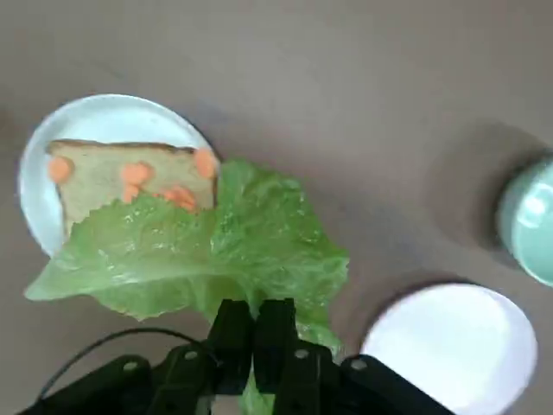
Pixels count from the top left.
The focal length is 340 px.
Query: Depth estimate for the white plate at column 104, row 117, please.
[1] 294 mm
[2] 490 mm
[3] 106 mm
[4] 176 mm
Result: [1] 294 mm
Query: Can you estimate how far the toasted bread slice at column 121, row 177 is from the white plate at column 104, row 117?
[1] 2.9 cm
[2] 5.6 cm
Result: [2] 5.6 cm
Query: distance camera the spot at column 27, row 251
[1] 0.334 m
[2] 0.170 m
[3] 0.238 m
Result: [1] 0.334 m
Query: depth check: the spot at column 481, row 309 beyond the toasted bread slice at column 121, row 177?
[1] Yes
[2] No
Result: [1] Yes
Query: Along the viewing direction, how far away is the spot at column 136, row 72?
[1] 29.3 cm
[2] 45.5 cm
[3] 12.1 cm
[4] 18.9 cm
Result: [1] 29.3 cm
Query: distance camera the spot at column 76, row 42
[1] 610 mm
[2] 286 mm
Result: [2] 286 mm
